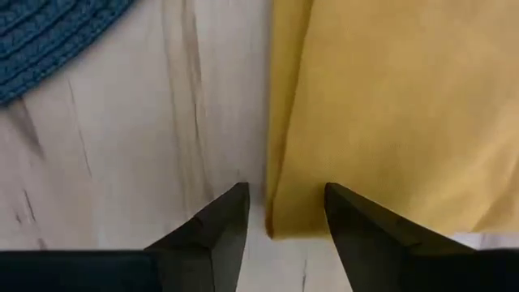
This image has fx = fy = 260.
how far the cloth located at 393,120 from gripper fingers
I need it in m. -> Estimated at 0.051 metres.
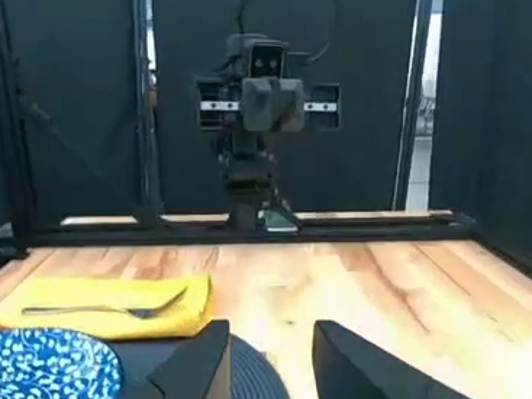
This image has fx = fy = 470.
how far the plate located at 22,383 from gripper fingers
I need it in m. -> Estimated at 0.340 metres.
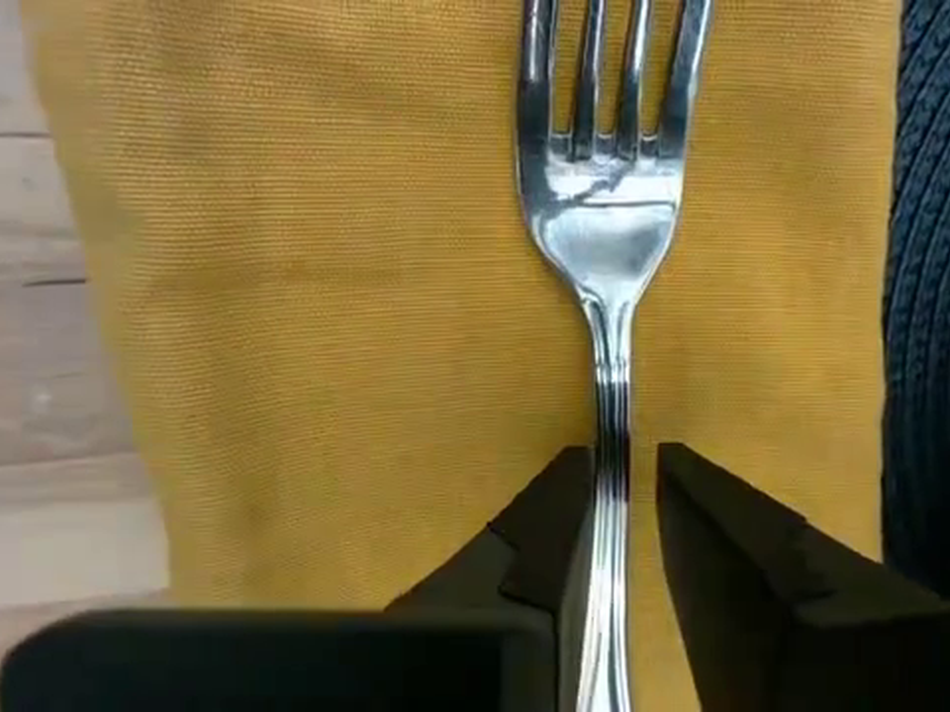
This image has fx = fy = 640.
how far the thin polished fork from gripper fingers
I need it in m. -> Estimated at 0.049 metres.
